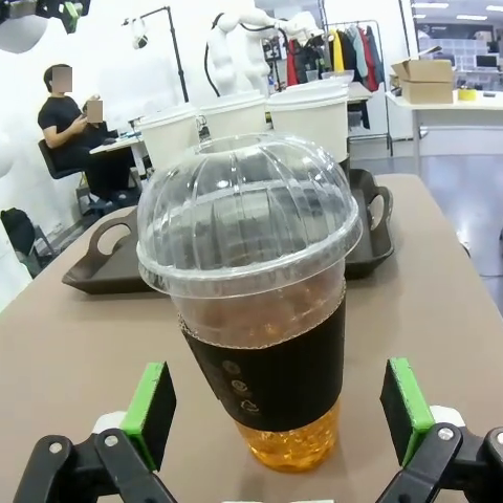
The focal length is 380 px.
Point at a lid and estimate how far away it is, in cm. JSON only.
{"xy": [252, 215], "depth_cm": 11.7}
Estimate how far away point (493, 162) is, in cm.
327.7
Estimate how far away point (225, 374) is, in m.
0.150
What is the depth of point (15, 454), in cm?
22.0
